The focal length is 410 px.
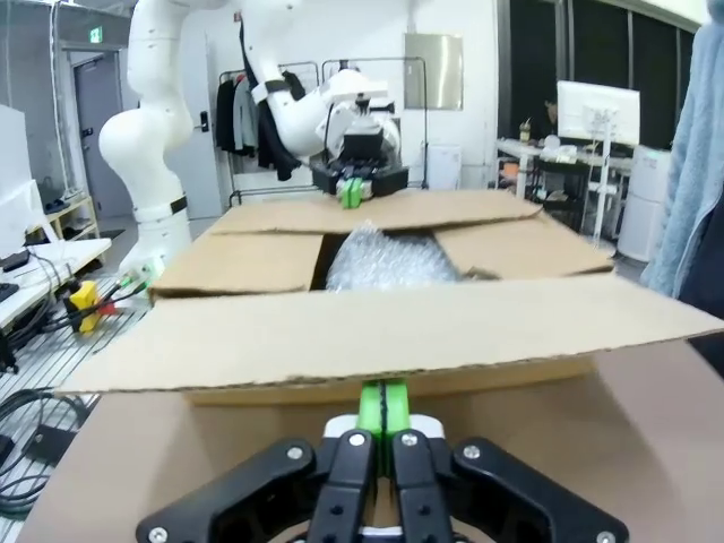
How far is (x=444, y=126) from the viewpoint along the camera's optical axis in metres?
3.889

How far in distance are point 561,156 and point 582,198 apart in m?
0.354

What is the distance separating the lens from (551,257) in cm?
29.7

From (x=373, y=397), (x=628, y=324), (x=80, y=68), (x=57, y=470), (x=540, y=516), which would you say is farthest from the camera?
(x=80, y=68)

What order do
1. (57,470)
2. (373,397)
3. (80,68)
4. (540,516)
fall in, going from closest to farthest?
(540,516) → (373,397) → (57,470) → (80,68)

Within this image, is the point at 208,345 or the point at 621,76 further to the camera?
the point at 621,76

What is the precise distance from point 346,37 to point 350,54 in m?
0.184

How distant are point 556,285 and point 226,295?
22.7cm

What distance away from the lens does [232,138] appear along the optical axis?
11.748ft

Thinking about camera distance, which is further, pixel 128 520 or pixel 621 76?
pixel 621 76

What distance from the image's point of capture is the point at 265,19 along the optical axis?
1.814 ft

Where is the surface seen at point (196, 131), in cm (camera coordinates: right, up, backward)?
(-160.5, 145.4, -349.0)

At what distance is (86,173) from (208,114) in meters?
1.941

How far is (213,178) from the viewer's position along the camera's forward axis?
371.9 cm

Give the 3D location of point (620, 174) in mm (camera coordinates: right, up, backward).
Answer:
(2084, 870, -2720)

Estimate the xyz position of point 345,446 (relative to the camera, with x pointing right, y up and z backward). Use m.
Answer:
(-0.005, -0.045, -0.105)

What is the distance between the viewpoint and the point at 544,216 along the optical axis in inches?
15.37

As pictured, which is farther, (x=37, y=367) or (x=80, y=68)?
(x=80, y=68)

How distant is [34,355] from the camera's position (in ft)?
1.970

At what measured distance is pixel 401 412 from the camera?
0.401ft

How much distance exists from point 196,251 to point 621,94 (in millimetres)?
3202

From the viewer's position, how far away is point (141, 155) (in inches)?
25.15

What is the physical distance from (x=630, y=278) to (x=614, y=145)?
4.013ft
